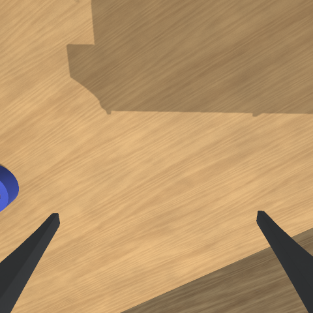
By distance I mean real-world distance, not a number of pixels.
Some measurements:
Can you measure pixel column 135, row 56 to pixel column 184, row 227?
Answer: 182 millimetres
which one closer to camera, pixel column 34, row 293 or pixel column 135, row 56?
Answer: pixel column 135, row 56
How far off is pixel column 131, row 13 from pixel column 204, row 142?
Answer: 129 millimetres
